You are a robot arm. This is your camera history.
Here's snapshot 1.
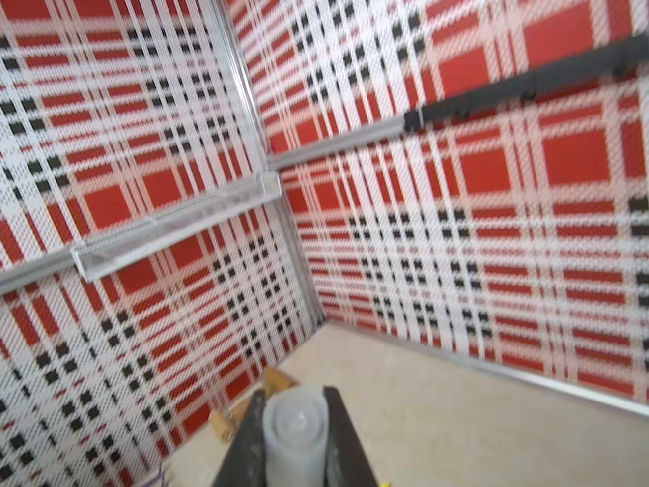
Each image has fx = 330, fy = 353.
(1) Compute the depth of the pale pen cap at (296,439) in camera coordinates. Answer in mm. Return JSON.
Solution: {"answer_mm": 73}
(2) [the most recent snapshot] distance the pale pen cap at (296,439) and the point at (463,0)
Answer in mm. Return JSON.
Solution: {"answer_mm": 562}
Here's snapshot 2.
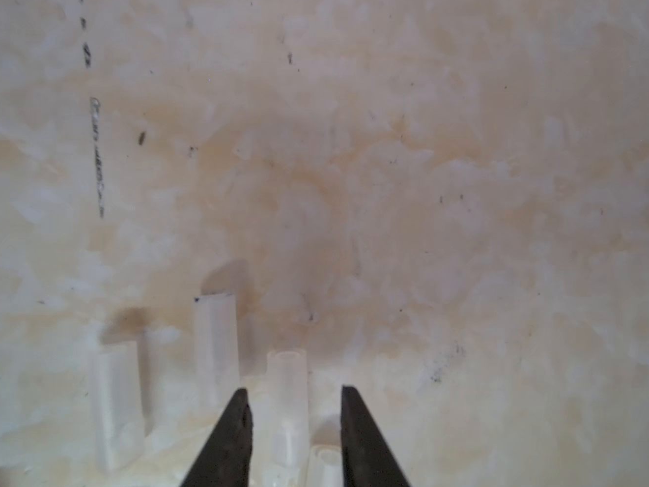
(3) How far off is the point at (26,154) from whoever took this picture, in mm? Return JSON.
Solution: {"answer_mm": 109}
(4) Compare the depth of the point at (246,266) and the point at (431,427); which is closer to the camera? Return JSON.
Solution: {"answer": "point at (246,266)"}
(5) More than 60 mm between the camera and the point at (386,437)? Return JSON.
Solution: {"answer": true}
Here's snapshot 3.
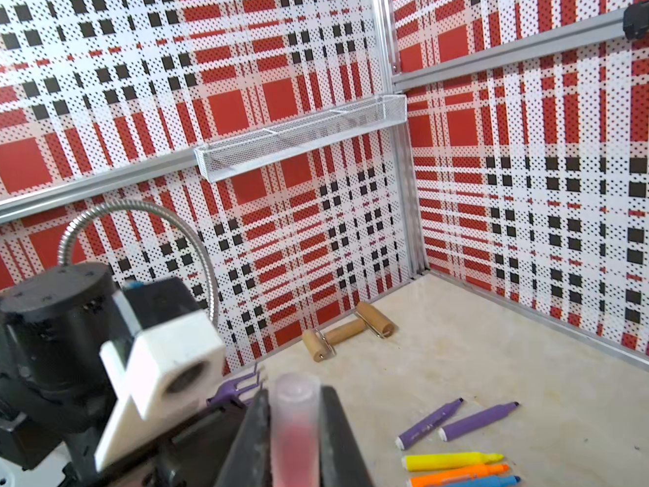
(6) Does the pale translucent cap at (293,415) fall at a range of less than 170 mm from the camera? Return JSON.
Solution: {"answer": true}
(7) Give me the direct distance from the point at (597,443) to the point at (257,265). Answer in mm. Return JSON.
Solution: {"answer_mm": 592}
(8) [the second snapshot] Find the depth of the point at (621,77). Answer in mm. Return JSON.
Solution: {"answer_mm": 197}
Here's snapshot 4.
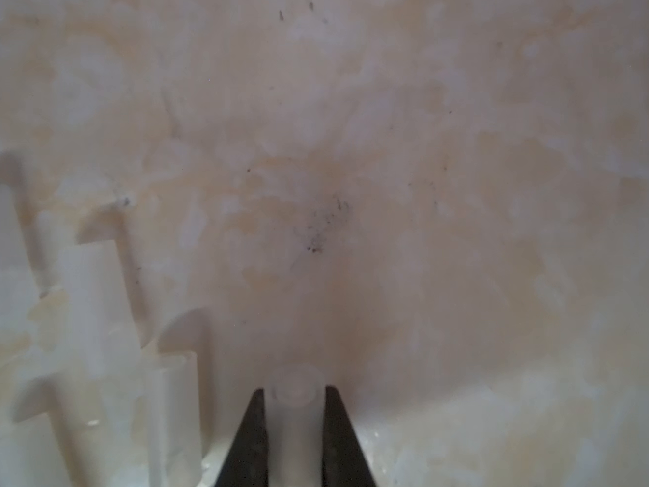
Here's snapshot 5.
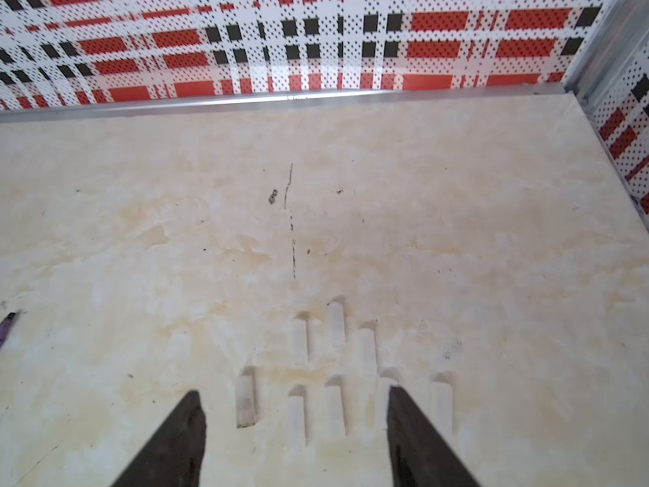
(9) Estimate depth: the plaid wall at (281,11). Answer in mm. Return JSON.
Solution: {"answer_mm": 417}
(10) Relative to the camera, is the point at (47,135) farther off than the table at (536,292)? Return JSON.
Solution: {"answer": true}
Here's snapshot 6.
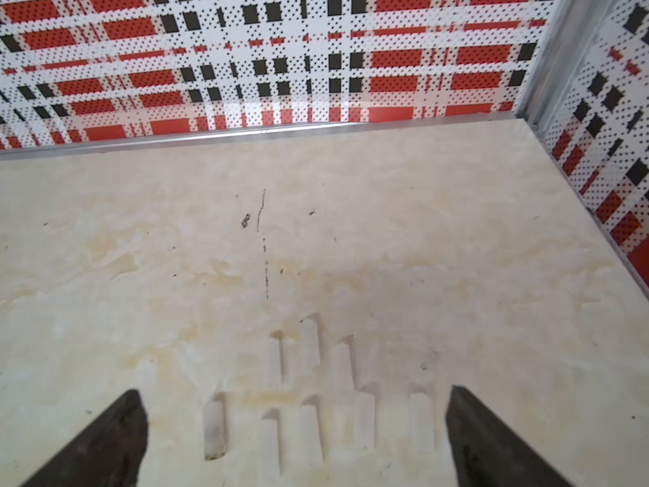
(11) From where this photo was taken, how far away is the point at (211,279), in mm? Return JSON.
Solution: {"answer_mm": 349}
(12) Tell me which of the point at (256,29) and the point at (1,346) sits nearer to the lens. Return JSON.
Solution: {"answer": "point at (1,346)"}
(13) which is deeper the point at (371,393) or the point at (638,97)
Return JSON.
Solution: {"answer": "point at (638,97)"}
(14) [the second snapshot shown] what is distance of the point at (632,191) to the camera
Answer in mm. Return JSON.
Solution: {"answer_mm": 196}
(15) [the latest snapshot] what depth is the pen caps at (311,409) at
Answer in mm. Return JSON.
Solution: {"answer_mm": 278}
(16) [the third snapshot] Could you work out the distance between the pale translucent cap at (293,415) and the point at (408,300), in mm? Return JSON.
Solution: {"answer_mm": 743}
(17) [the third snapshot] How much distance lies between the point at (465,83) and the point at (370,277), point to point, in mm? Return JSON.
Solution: {"answer_mm": 474}
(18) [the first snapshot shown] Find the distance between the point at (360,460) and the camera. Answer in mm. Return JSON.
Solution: {"answer_mm": 68}
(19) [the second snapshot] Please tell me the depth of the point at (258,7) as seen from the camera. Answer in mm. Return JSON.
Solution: {"answer_mm": 136}
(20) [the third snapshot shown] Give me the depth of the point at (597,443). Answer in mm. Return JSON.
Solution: {"answer_mm": 451}
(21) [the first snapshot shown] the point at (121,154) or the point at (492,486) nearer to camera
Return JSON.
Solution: {"answer": "point at (492,486)"}
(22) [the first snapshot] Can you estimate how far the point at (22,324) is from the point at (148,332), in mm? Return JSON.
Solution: {"answer_mm": 215}
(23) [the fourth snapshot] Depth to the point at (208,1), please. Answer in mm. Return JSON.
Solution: {"answer_mm": 106}
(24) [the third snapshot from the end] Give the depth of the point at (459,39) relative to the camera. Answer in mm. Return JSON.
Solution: {"answer_mm": 122}
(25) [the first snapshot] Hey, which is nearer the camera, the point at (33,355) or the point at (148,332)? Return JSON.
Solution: {"answer": "point at (33,355)"}
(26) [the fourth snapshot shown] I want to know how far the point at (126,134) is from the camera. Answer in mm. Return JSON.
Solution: {"answer_mm": 103}
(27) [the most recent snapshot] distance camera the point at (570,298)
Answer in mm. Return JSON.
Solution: {"answer_mm": 333}
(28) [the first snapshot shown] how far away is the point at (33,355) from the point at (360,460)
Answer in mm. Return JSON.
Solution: {"answer_mm": 734}
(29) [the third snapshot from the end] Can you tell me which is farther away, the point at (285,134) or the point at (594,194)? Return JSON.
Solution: {"answer": "point at (594,194)"}
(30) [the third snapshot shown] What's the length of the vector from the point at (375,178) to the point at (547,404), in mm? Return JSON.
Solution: {"answer_mm": 524}
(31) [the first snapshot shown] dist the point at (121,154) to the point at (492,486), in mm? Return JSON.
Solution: {"answer_mm": 804}
